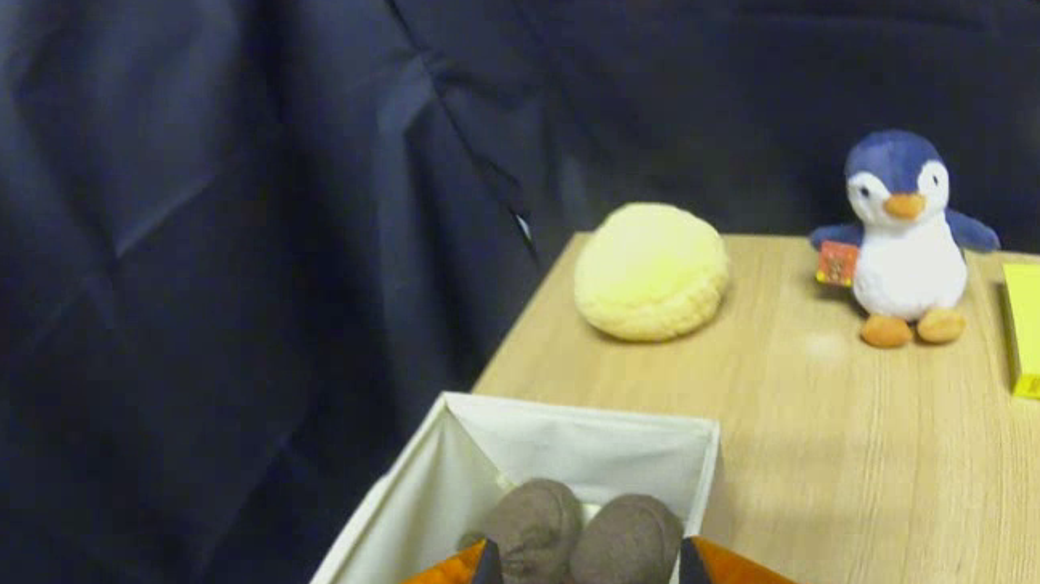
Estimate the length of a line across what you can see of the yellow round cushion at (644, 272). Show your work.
Real size ≈ 15.7 cm
Opposite edges: (575, 272), (727, 272)
Size in pixels = 727 - 575 = 152 px
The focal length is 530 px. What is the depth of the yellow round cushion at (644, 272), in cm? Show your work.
Distance from the camera = focal length × real size / size in pixels = 530 × 15.7 / 152 = 54.7 cm
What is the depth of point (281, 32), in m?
0.562
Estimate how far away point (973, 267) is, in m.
0.511
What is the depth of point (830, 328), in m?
0.518
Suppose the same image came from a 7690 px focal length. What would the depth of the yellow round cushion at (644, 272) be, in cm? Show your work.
Distance from the camera = focal length × real size / size in pixels = 7690 × 15.7 / 152 = 794.3 cm
